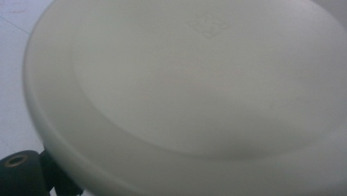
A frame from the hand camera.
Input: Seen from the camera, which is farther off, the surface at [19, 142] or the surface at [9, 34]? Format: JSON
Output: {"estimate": "surface at [9, 34]"}
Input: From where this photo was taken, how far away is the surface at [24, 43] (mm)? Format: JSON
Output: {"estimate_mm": 206}
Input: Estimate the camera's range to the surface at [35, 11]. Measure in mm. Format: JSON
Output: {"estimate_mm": 243}
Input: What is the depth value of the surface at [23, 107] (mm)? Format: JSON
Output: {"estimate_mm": 160}
